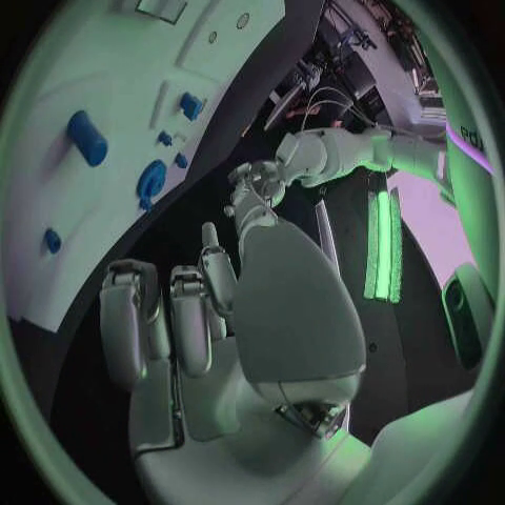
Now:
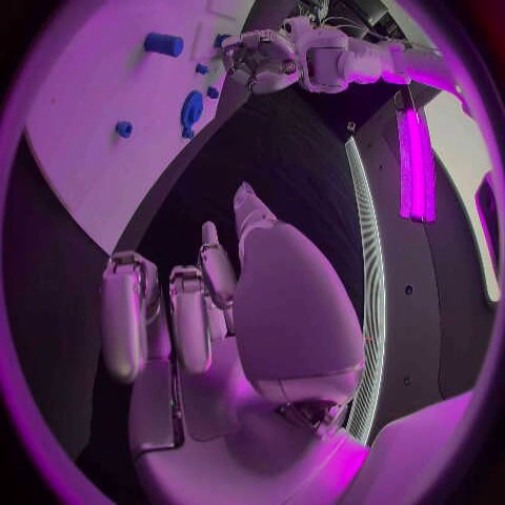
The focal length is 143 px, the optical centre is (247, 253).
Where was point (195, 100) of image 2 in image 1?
[155, 173]
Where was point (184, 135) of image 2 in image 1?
[141, 207]
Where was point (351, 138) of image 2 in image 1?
[322, 201]
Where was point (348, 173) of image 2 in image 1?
[316, 234]
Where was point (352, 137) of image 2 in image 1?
[323, 200]
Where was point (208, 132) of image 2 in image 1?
[176, 192]
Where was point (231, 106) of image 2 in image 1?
[206, 166]
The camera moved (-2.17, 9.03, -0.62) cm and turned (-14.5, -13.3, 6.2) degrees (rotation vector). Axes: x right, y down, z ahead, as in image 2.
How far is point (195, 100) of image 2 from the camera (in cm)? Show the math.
Same point in image 1: (155, 173)
Lens distortion: too large to triangulate
Depth ≈ 19.7 cm
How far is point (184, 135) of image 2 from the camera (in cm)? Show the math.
Same point in image 1: (141, 207)
Lens distortion: too large to triangulate
Depth ≈ 24.5 cm
